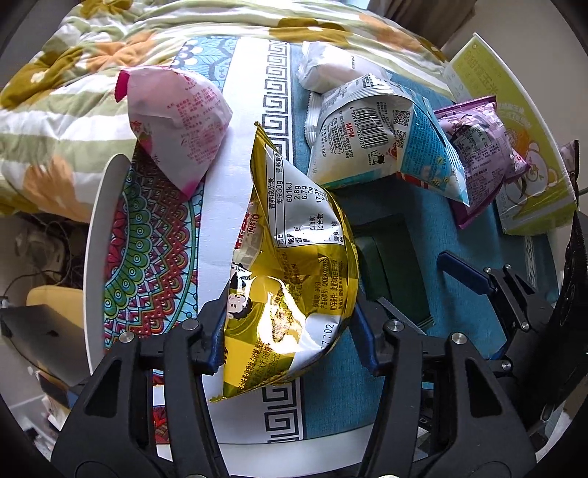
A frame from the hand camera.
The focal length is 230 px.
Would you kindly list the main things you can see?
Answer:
Crumpled snack packets, black grippers, a patterned tray, a green box and floral fabric.
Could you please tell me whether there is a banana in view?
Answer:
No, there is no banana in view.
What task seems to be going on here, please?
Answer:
A gripper seems to be picking up or moving a snack packet.
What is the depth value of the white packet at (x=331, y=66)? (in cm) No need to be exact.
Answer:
Roughly 16cm
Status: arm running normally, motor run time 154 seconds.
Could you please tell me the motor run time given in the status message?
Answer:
154 seconds
